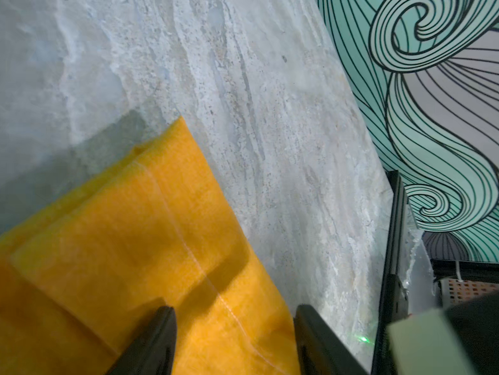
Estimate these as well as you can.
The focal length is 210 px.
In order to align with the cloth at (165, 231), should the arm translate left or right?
left
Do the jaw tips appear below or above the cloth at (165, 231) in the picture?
below
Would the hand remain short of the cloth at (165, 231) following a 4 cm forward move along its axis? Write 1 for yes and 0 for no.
0
